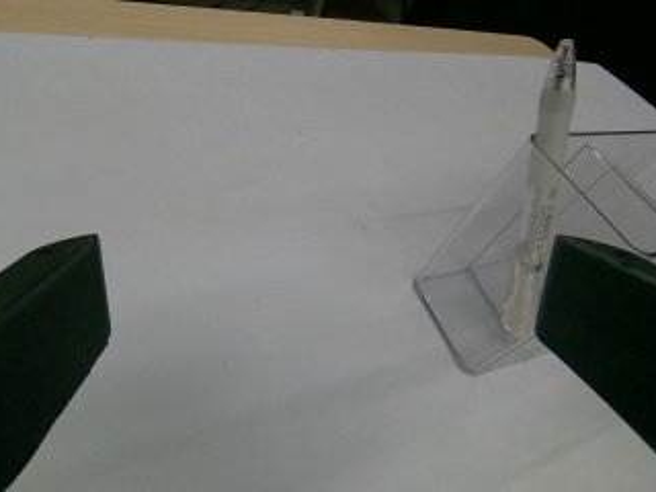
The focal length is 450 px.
**Question:** Please tell me the depth of pixel 44,376 as seen from the camera.
**Answer:** roughly 67 mm

**Question:** hey which is further back, pixel 380,343 or the translucent white plastic pen @ 544,193
**Answer:** pixel 380,343

**Question:** distance from camera to pixel 417,56?
**Answer:** roughly 436 mm

**Question:** From where this photo was taken, how far away is pixel 443,345?
**Answer:** roughly 233 mm

**Question:** Of pixel 240,314 and pixel 447,187, which lies nearer to the camera?
**Answer:** pixel 240,314

**Question:** Please estimate how far the translucent white plastic pen @ 544,193 lies from pixel 76,285.
**Answer:** roughly 164 mm

